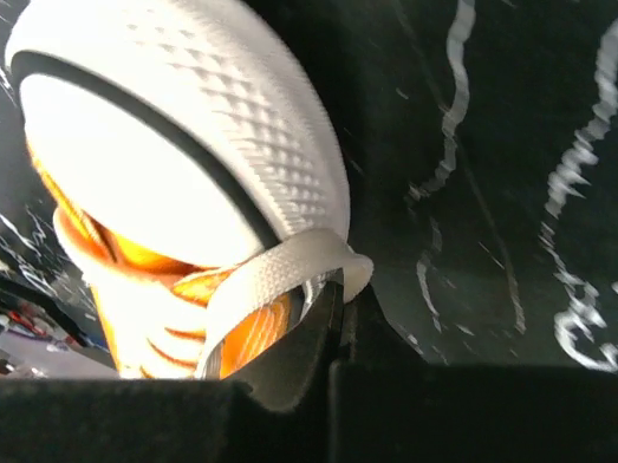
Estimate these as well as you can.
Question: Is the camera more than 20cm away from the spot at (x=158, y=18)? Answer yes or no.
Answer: no

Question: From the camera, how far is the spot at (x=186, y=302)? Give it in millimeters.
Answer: It's 125mm away.

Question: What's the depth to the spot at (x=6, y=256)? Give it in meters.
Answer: That's 0.37m.

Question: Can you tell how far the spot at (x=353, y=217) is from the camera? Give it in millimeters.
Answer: I'd say 148mm.

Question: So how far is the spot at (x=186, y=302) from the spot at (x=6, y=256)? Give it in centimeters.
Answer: My estimate is 30cm.

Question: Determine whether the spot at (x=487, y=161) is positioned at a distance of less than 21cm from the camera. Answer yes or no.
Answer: yes

